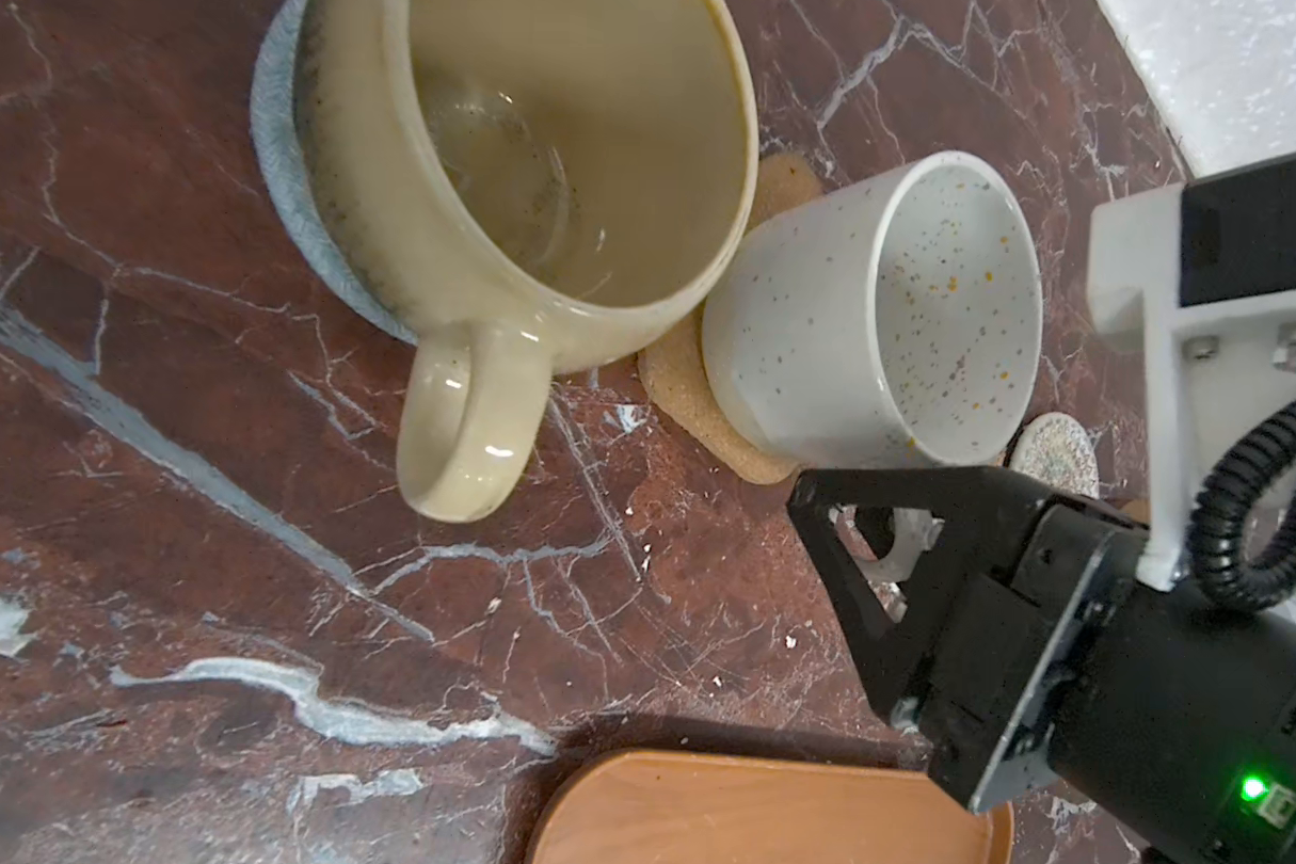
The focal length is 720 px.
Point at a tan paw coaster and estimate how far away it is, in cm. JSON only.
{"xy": [680, 390], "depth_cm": 27.2}
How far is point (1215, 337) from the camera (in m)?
0.164
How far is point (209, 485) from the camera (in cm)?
19.1
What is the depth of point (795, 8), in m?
0.303
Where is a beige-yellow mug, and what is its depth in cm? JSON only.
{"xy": [523, 97], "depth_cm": 21.2}
